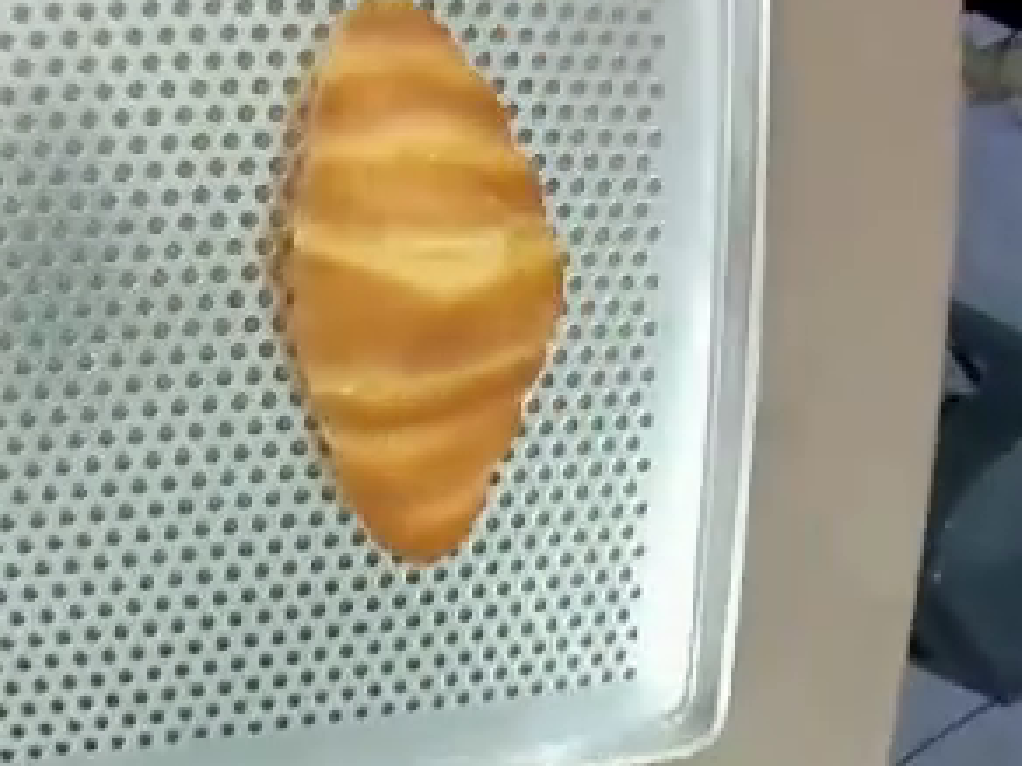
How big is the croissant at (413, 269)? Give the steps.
True size: about 12.7 cm
Edge pixels: (332, 25), (489, 496)
Size in pixels = sqrt((489 - 332)^2 + (496 - 25)^2) = 496 px
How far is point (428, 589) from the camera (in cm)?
36.8
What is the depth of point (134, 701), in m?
0.356
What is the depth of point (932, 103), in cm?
36.7
